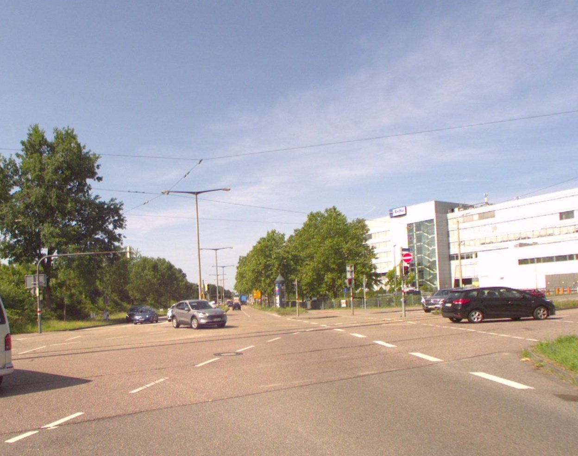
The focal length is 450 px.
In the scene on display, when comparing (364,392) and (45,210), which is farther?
(45,210)

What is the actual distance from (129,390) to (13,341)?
2341mm

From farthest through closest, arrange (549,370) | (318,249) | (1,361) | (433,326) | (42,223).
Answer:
(318,249)
(42,223)
(433,326)
(549,370)
(1,361)

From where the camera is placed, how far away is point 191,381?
8211mm

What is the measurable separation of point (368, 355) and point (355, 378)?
3105 millimetres

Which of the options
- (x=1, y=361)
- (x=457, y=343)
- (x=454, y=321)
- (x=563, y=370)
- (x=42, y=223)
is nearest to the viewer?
(x=1, y=361)

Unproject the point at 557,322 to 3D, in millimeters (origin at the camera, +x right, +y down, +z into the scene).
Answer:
(10415, 3924, 20690)

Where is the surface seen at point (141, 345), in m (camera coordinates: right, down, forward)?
(-5.47, 4.21, 15.49)

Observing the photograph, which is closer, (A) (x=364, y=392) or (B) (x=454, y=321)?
(A) (x=364, y=392)

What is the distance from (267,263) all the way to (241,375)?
6324 centimetres

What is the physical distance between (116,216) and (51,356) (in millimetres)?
38777

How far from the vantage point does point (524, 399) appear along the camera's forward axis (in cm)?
697

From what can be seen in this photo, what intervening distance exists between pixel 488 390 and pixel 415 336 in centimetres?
879

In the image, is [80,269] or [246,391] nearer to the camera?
[246,391]

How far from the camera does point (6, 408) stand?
595 cm

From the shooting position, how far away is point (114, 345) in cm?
1562

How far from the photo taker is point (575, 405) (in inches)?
263

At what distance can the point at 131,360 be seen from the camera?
11315mm

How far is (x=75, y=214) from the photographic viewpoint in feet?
140

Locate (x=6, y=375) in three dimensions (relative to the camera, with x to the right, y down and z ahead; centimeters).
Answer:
(-498, 252, 682)

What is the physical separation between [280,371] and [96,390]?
12.6 feet

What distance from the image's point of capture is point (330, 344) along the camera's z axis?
47.6 ft

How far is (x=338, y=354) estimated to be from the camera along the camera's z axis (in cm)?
1209
